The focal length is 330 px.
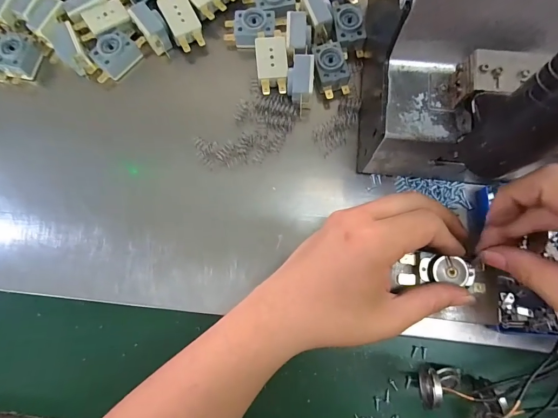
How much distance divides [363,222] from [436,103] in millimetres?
89

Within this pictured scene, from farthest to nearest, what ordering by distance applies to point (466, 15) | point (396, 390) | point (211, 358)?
point (396, 390)
point (211, 358)
point (466, 15)

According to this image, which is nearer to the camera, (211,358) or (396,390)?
(211,358)

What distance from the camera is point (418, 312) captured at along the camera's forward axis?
0.210 meters

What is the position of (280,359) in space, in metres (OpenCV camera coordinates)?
(0.001, 0.097, 0.212)

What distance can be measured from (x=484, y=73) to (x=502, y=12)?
30 millimetres

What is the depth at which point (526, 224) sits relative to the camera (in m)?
0.188

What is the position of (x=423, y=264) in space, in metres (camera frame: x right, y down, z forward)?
(0.101, 0.039, 0.230)

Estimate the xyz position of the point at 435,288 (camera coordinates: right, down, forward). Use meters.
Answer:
(0.102, 0.051, 0.214)

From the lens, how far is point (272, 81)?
0.966ft

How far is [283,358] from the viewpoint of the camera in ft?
0.694

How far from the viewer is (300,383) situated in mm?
273

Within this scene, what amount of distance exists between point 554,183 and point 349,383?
0.204m

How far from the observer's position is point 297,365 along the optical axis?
0.276 metres

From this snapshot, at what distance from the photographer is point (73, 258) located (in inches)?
11.03

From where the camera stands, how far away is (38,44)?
312 millimetres

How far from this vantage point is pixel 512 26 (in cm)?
18.1

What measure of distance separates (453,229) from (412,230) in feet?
0.153

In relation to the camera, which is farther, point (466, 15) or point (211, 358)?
point (211, 358)

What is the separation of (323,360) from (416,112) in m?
0.205

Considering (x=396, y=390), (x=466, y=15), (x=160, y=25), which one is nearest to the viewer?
(x=466, y=15)

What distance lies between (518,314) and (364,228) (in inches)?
6.28

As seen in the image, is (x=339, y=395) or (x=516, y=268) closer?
(x=516, y=268)
